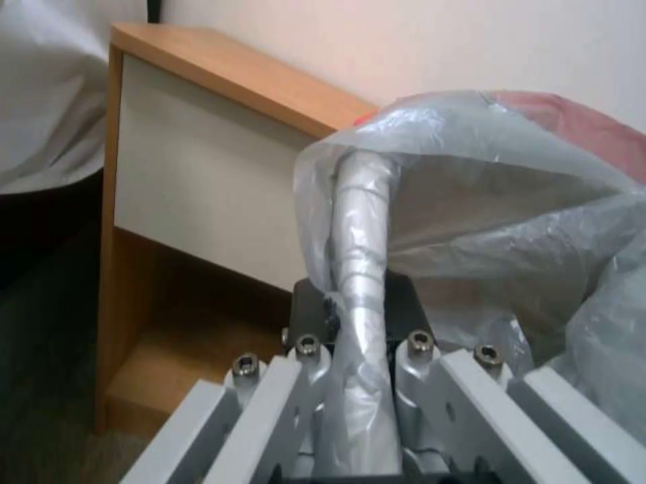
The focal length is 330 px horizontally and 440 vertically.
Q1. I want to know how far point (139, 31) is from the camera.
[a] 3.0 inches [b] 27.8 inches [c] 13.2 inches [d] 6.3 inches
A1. c

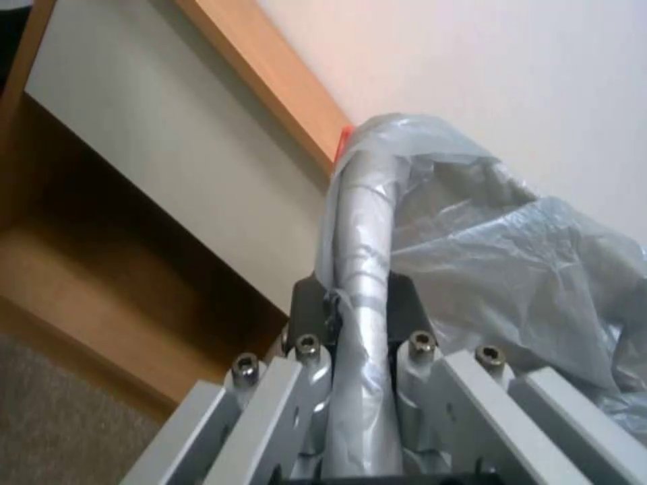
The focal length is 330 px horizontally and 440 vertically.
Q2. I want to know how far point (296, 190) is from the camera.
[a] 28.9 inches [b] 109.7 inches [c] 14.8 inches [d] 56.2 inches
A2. c

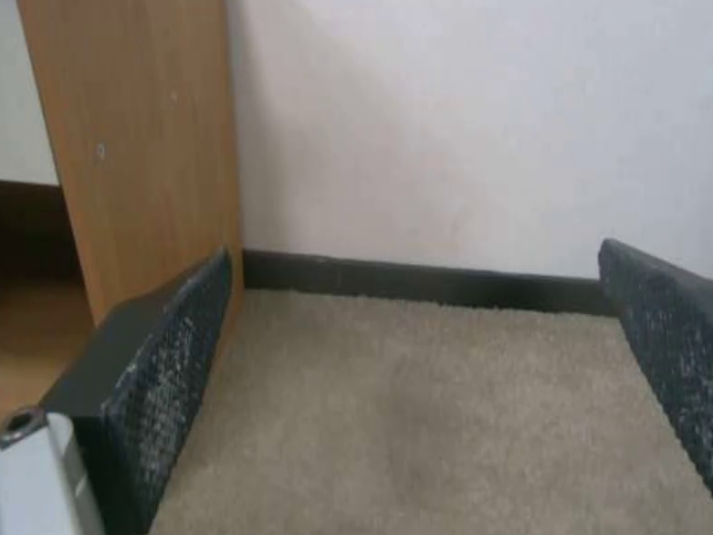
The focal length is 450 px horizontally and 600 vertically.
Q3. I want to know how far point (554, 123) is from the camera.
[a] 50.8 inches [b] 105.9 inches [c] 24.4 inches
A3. c

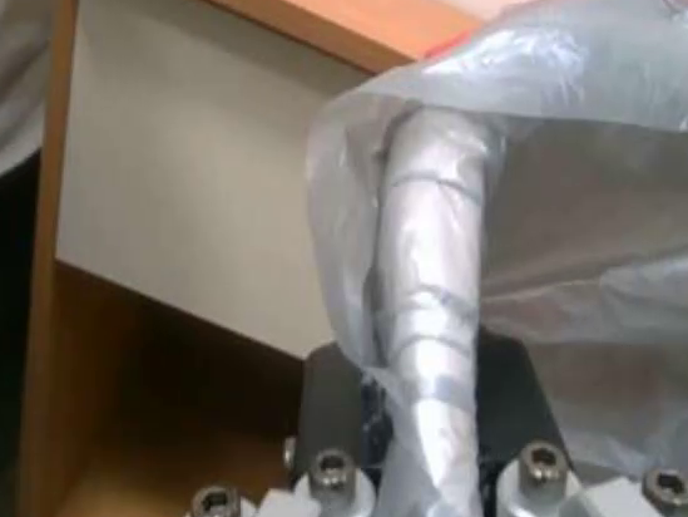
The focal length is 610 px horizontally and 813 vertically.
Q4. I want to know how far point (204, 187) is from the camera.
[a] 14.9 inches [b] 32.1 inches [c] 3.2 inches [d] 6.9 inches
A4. a

